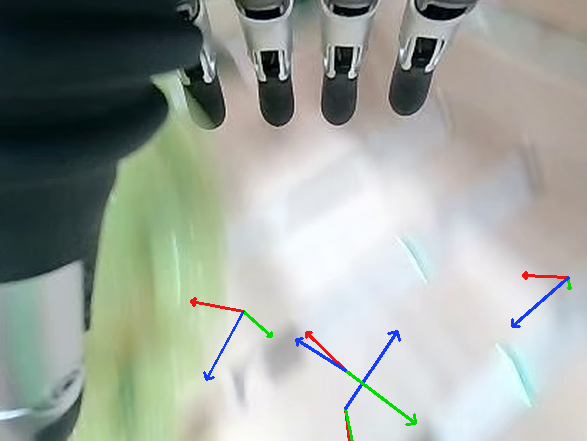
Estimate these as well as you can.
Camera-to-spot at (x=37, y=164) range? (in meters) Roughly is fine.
0.05m, roughly.

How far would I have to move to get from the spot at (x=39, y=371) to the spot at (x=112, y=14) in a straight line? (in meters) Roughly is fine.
Around 0.05m.

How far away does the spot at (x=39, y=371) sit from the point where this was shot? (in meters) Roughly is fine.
Looks like 0.07m.

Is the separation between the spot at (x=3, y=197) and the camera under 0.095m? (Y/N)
Y

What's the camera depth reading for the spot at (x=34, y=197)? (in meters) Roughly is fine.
0.06m.

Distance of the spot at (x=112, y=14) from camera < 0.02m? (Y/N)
N

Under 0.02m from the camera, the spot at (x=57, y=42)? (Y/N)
N

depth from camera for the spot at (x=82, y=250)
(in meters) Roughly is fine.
Looks like 0.07m.

